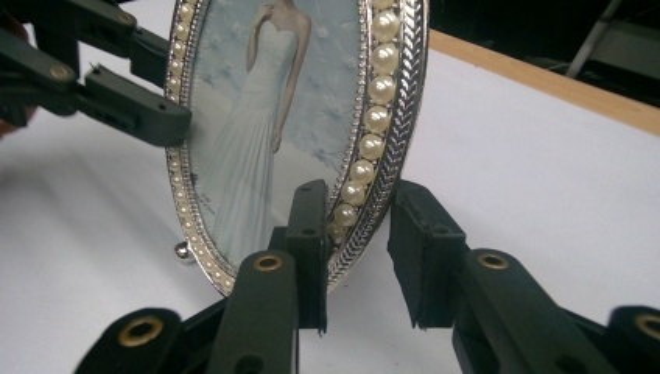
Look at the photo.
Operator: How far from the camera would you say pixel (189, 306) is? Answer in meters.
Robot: 0.170 meters.
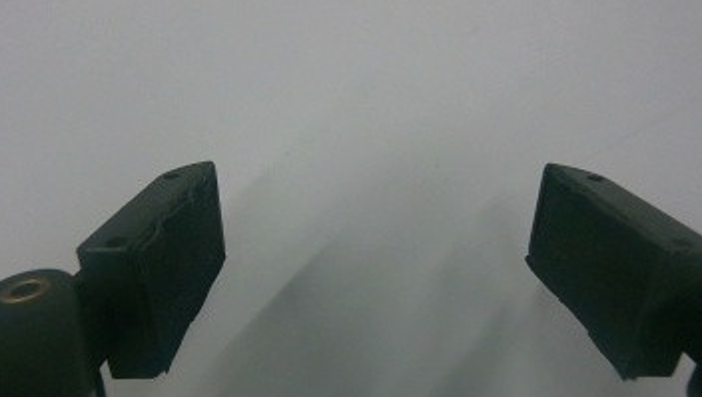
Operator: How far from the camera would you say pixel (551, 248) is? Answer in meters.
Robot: 0.096 meters.
